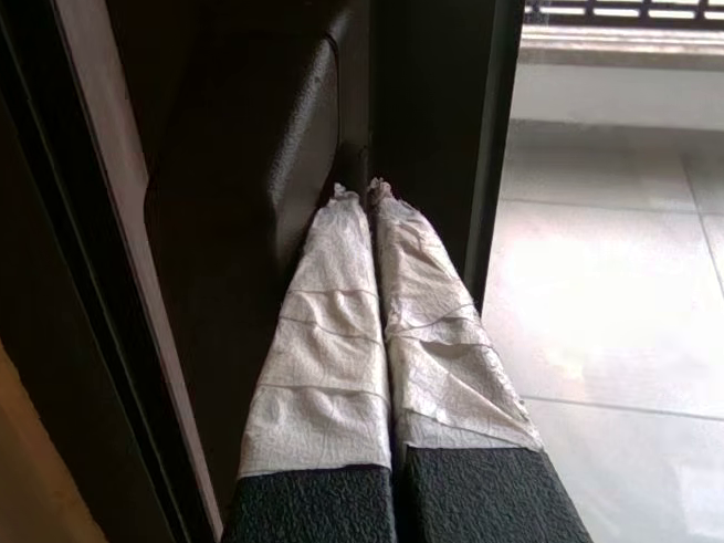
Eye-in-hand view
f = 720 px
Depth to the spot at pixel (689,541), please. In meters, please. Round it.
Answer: Approx. 1.1 meters.
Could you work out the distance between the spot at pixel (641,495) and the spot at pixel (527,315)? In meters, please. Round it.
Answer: Approx. 0.4 meters.
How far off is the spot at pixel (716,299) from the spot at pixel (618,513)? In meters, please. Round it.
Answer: Approx. 0.5 meters.
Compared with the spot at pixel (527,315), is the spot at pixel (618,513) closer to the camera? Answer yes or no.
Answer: Yes.
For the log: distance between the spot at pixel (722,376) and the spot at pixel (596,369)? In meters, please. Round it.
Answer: Approx. 0.2 meters.
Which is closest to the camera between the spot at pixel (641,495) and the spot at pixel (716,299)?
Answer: The spot at pixel (641,495).
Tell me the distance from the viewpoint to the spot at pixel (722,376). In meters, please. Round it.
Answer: Approx. 1.3 meters.
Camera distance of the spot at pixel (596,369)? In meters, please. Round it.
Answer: Approx. 1.4 meters.
